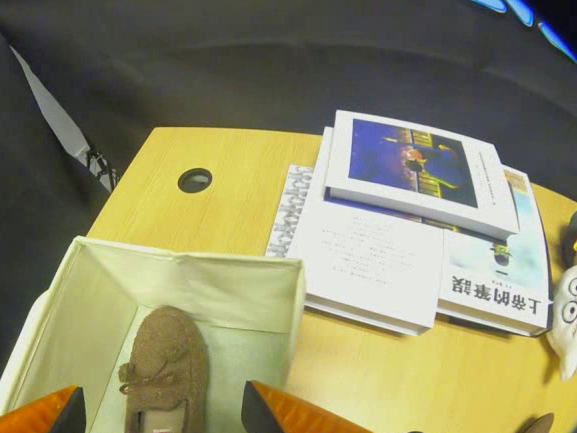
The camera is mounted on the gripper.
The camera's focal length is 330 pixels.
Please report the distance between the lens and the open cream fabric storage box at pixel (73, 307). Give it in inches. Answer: Maybe 8.9 in.
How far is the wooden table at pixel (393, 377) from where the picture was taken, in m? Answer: 0.314 m or so.
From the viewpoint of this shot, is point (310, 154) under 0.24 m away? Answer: Nope
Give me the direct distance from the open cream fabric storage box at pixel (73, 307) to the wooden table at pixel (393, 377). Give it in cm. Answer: About 34.1 cm, straight-line.
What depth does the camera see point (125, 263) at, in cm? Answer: Estimated at 25.3 cm.
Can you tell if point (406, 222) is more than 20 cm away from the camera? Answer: Yep
